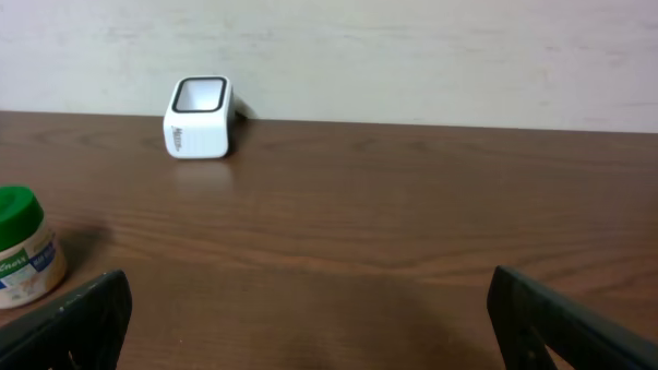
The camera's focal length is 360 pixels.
Should the photographer's focus distance for the green-lidded jar at pixel 11,255 be set farther or nearer compared with that for the white barcode scanner at pixel 198,118?
A. nearer
B. farther
-> A
If the photo were a map with north at the top, would the green-lidded jar at pixel 11,255 be south of the white barcode scanner at pixel 198,118?
A. yes
B. no
-> A
If an editor dragged the two together until they overlapped, respecting occlusion by depth, which of the white barcode scanner at pixel 198,118 or the green-lidded jar at pixel 11,255 would stay fully visible?
A. the white barcode scanner
B. the green-lidded jar
-> B
